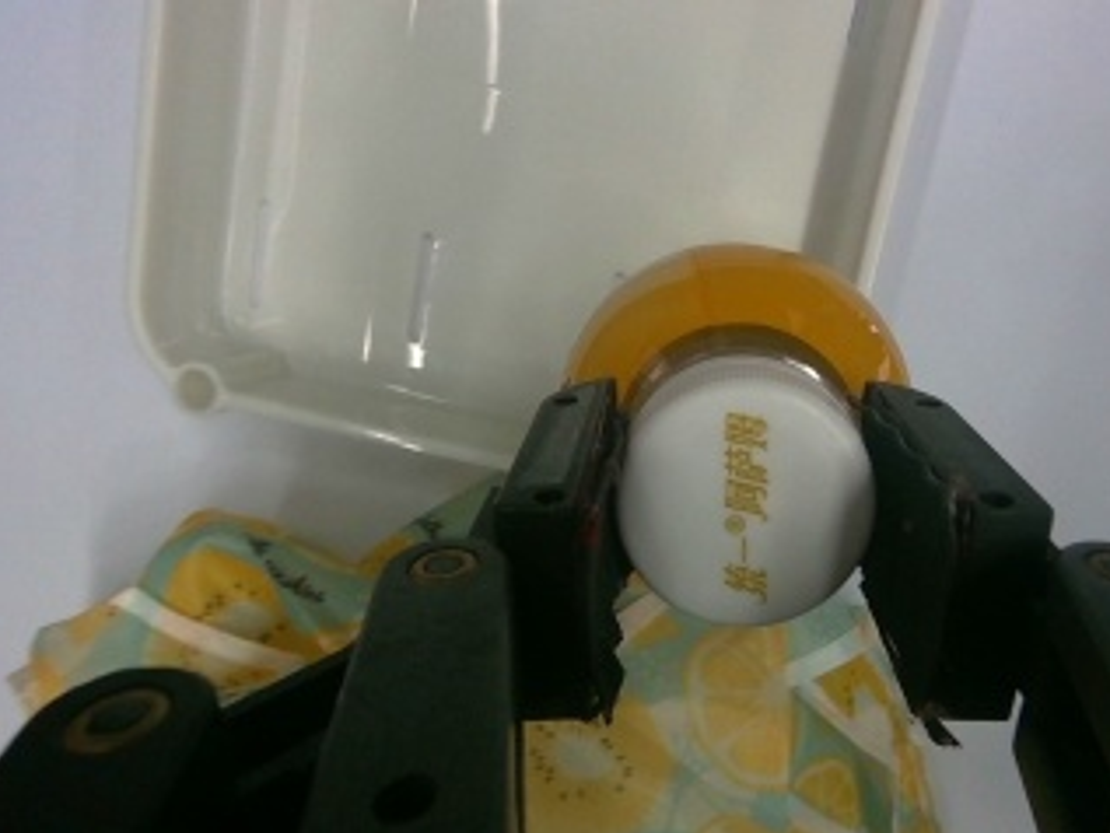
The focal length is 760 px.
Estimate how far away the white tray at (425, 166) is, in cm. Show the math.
Physical span ≈ 21.6 cm
Edge pixels: (138, 232), (877, 232)
Span in the image = 877 − 138 = 739 px
Distance from the camera = focal length × physical span ÷ span in the image = 760 × 21.6 ÷ 739 = 22.2 cm
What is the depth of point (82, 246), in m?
0.25
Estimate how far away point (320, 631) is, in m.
0.20
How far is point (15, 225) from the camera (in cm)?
25.4
